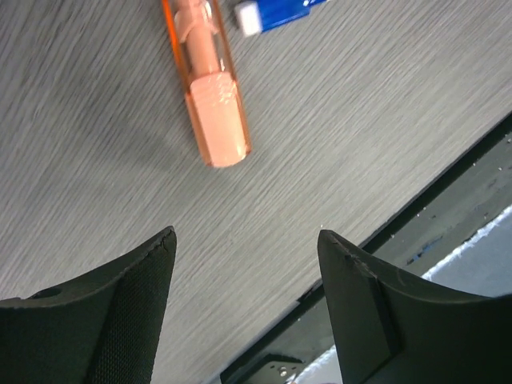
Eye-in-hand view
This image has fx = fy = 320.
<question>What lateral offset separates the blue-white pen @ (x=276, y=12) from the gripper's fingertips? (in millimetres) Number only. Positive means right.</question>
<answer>12</answer>
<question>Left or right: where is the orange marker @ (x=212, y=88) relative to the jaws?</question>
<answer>left</answer>
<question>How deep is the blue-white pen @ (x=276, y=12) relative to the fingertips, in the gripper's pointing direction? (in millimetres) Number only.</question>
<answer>59</answer>
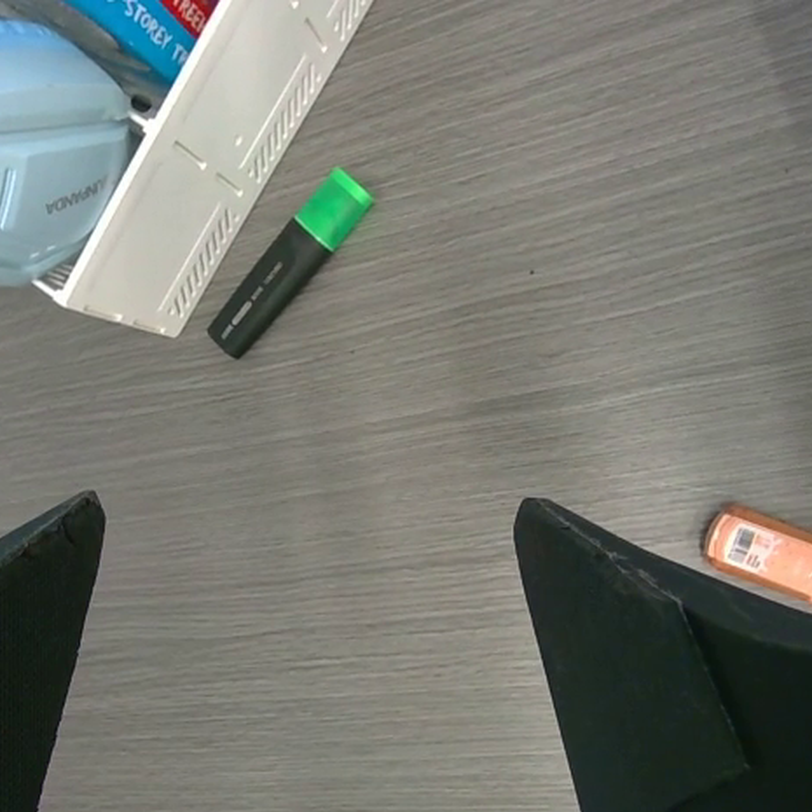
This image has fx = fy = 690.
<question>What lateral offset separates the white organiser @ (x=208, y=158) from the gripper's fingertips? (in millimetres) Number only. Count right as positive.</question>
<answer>-51</answer>
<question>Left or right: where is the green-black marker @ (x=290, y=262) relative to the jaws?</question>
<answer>left</answer>
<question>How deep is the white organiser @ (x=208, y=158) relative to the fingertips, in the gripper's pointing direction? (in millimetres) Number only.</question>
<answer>209</answer>
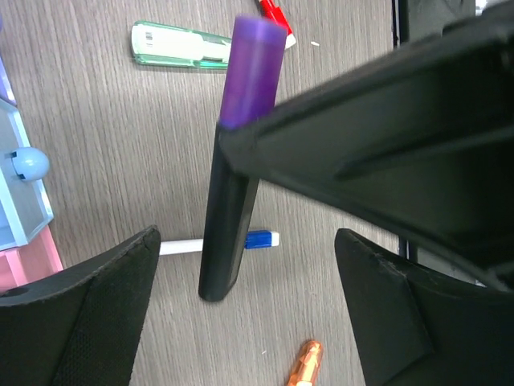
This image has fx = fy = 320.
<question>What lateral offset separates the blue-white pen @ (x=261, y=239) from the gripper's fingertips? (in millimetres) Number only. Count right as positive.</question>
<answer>7</answer>
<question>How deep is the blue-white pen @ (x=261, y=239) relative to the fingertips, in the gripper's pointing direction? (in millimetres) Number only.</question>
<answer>61</answer>
